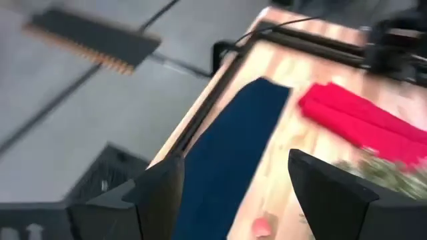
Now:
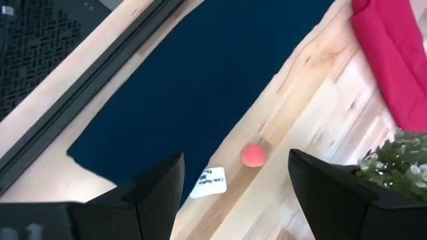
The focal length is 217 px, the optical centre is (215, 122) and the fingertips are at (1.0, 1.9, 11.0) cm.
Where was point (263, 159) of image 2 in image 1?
[271, 230]
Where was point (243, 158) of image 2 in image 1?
[254, 231]
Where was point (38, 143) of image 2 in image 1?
out of view
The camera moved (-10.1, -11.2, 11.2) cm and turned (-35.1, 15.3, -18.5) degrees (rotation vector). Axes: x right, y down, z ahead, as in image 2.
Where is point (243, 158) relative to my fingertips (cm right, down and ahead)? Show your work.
Match in image 1: (254, 231)
Lens distortion: small
With the camera's turn undone = (254, 231) rotated by (35.1, -15.3, 18.5) degrees = (181, 88)
Shift in y = 88 - 158 = -70 px
Pixels from centre = 88 - 122 = -34 px
Depth = (focal length * move down - pixels from centre * move ahead) / shift = (217 * (-11.2) - (-34) * 11.2) / (-70) = (-2430.4 - (-380.8)) / (-70) = -2049.6 / (-70) = 29.3 cm
Right of the camera = (x - centre x) * depth / focal length = (243 - 215) * 29.3 / 217 = 3.8 cm
Down from the camera = (y - centre y) * depth / focal length = (158 - 122) * 29.3 / 217 = 4.9 cm
Offset = (right, down, depth) - fingertips = (3.8, 4.9, 29.3) - (1.0, 1.9, 11.0) = (2.8, 3.0, 18.3) cm
Between the fingers? no
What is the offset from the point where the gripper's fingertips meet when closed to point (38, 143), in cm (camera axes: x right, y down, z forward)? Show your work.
Match in image 1: out of view, so can't triangulate
Estimated depth: about 21.4 cm
Right of the camera: about -17.8 cm
Down from the camera: about 2.1 cm
Offset = (right, down, depth) - fingertips = (-17.8, 2.1, 21.4) - (1.0, 1.9, 11.0) = (-18.8, 0.2, 10.4) cm
Between the fingers? no
